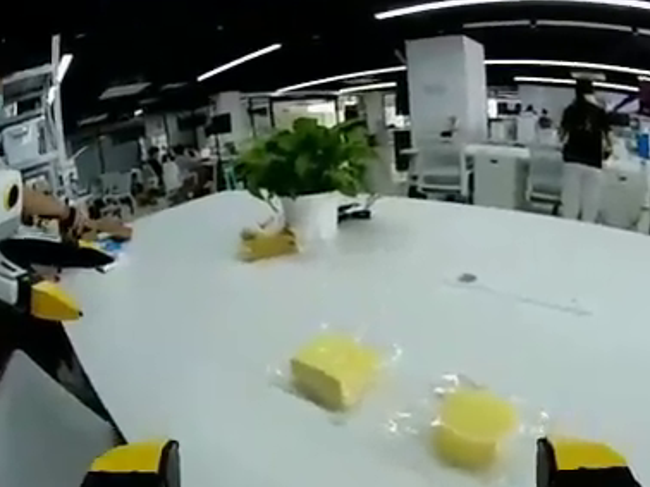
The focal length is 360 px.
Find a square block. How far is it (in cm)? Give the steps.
Location: (337, 369)
Edge pixels: (298, 352), (369, 388)
Apparent span = sqrt((369 - 298)^2 + (388 - 352)^2) = 80 px
Physical span: about 9.6 cm
Distance = focal length * physical span / apparent span = 360 * 9.6 / 80 = 43.2 cm
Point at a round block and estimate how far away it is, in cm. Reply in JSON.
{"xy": [473, 425], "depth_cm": 30.5}
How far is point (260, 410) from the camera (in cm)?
40.1
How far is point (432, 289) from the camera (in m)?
0.65
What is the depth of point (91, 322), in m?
0.63
